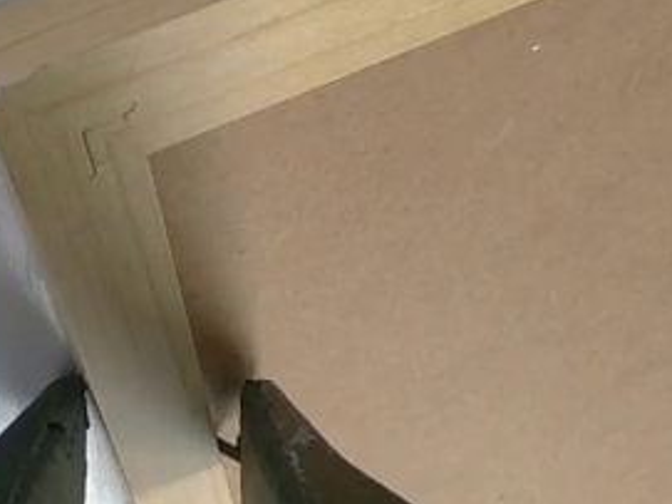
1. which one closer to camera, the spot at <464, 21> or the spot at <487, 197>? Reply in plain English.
The spot at <464, 21>, I think.
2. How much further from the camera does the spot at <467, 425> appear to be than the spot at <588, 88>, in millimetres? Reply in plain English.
Roughly 44 mm.
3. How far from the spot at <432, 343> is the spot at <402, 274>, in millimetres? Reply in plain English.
Just about 21 mm.
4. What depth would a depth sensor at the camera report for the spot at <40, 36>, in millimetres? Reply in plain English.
Somewhere near 101 mm.
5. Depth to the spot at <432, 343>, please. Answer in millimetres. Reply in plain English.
169 mm or so.
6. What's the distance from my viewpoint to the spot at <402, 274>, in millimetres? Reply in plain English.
Maybe 153 mm.
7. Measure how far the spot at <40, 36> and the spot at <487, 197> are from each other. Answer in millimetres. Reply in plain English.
I get 74 mm.
